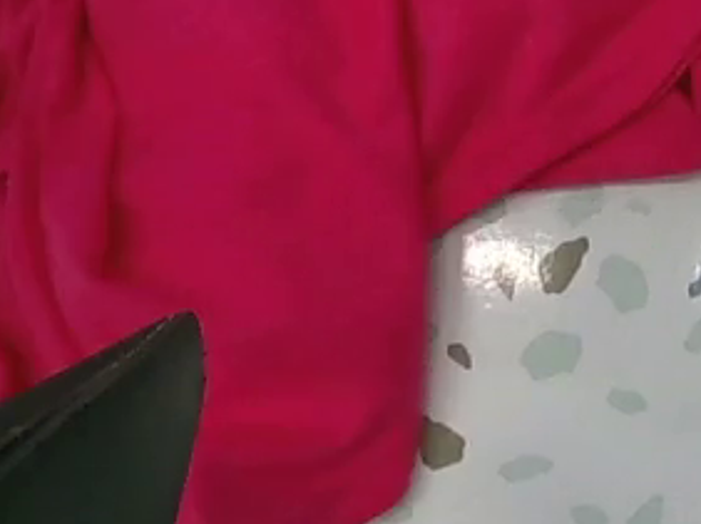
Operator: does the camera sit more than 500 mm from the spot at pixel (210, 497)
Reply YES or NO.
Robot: NO
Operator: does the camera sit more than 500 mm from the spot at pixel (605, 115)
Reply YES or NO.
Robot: NO
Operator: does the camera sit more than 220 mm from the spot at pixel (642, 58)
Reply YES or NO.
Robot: YES
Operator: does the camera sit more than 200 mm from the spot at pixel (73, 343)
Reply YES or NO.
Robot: YES
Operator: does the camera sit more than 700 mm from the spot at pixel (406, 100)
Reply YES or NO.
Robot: NO
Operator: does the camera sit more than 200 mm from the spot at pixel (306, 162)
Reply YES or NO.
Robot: YES
